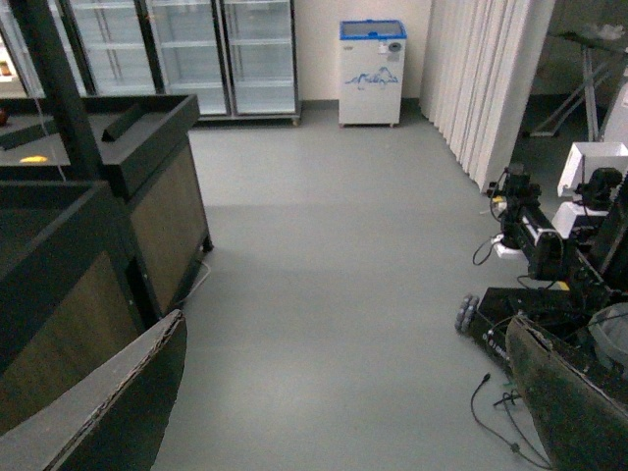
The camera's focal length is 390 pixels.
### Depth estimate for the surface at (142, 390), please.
3.1 inches or so.

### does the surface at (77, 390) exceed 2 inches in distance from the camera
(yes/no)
Yes

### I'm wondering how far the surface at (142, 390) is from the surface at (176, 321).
About 0.7 inches.

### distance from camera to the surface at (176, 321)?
Maybe 3.6 inches.

